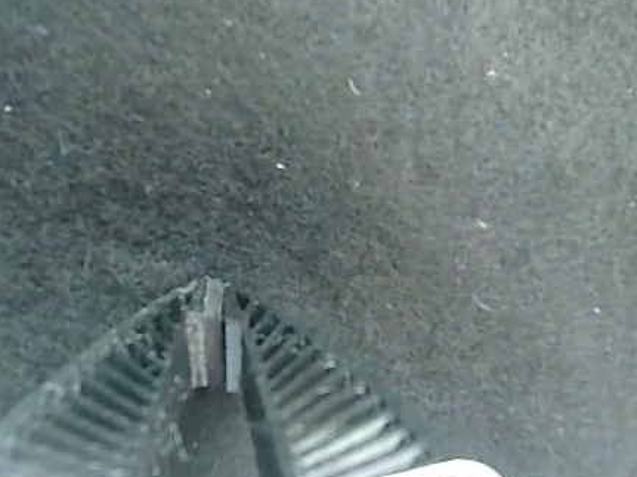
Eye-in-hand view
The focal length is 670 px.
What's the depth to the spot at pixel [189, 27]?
The spot at pixel [189, 27] is at a depth of 5 inches.
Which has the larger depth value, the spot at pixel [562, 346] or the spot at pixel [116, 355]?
Comparing the spot at pixel [562, 346] with the spot at pixel [116, 355], the object at greater depth is the spot at pixel [562, 346].
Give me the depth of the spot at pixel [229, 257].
In this image, the depth of the spot at pixel [229, 257] is roughly 5 inches.
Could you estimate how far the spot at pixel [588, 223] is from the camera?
The camera sees the spot at pixel [588, 223] at a depth of 6 inches.
